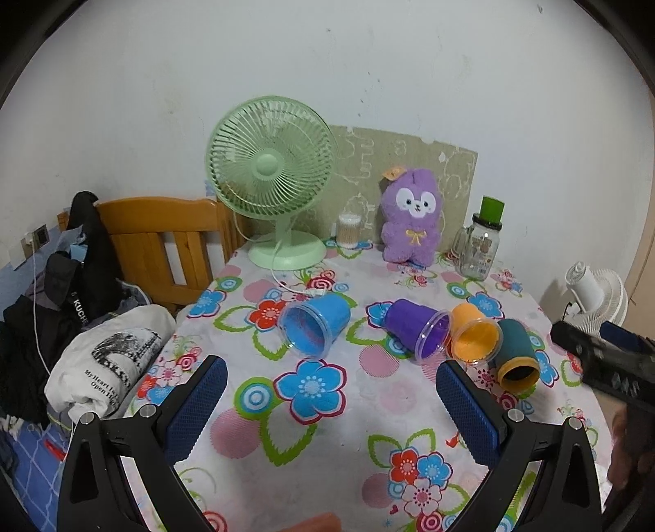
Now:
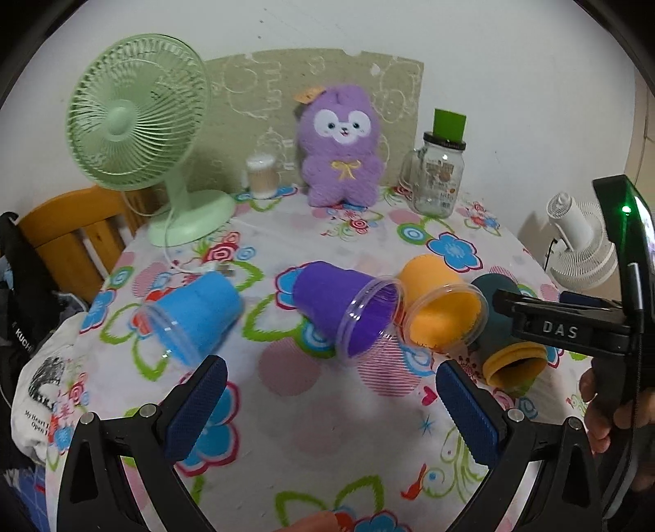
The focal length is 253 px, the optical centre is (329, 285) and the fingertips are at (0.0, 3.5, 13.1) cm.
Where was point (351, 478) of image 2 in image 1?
[416, 429]
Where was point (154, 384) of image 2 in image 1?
[275, 363]
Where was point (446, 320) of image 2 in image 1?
[476, 346]
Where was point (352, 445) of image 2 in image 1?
[417, 409]
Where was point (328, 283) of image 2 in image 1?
[409, 312]
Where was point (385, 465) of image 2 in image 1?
[438, 424]
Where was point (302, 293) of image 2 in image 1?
[394, 316]
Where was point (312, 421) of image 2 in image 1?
[393, 393]
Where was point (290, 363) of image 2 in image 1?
[380, 359]
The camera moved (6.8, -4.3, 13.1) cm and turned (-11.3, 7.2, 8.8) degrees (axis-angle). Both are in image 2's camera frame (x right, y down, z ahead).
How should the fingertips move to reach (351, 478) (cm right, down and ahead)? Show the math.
Match in image 1: (416, 429)
Lens distortion: too large to triangulate
Depth by eye ≈ 14.1 cm
Right of the camera ≈ 1.5 cm
Down from the camera ≈ 13.8 cm
From the fingertips = (right, down, depth) − fingertips = (1.5, 13.8, 14.1) − (0.0, 3.5, 13.1) = (1.5, 10.3, 1.0) cm
Between the fingers? no
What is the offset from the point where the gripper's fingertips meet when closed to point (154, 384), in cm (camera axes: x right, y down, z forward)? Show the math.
Match in image 1: (275, 363)
Lens distortion: too large to triangulate
Depth by eye ≈ 18.2 cm
Right of the camera ≈ -16.6 cm
Down from the camera ≈ 9.3 cm
From the fingertips = (right, down, depth) − fingertips = (-16.6, 9.3, 18.2) − (0.0, 3.5, 13.1) = (-16.6, 5.8, 5.1) cm
Between the fingers? no
